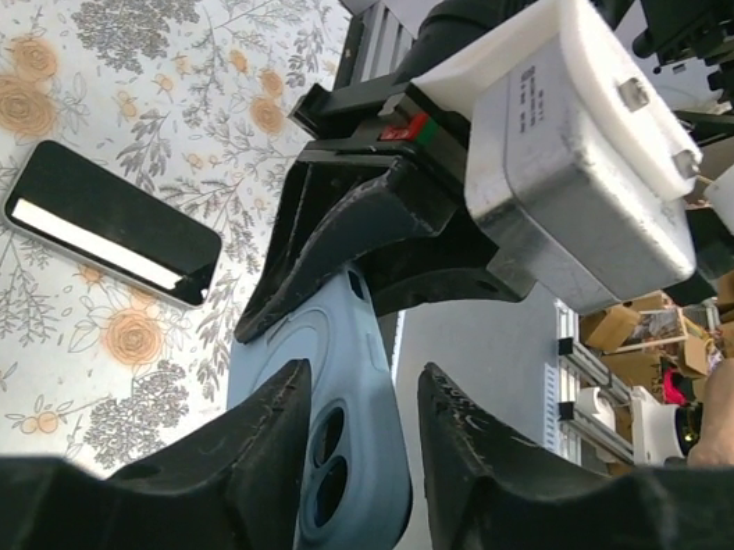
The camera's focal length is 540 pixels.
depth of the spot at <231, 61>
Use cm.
approx. 51.9 centimeters
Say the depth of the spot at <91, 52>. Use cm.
approx. 41.5 centimeters
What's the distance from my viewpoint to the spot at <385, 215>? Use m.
approx. 0.151 meters
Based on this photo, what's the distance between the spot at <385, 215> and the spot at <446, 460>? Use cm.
approx. 7.7 centimeters
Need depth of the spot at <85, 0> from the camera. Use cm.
approx. 42.4 centimeters
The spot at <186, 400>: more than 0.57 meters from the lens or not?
nope
